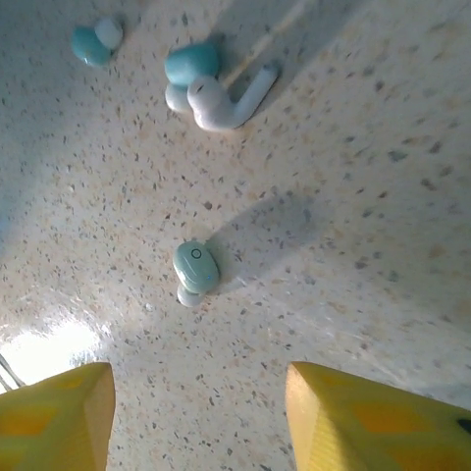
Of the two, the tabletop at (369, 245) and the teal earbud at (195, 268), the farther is the teal earbud.
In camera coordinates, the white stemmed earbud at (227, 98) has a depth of 13 cm.
